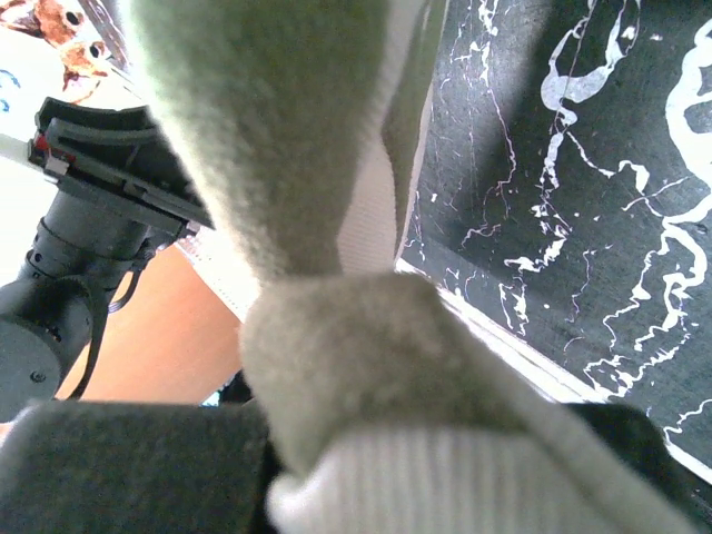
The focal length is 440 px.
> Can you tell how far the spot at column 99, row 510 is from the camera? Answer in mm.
29 mm
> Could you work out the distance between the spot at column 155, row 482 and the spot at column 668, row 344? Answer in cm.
22.0 cm
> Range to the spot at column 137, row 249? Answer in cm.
29.7 cm
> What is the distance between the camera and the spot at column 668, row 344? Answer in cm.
18.9 cm
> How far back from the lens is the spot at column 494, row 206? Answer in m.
0.216 m
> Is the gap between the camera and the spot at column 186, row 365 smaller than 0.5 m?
no
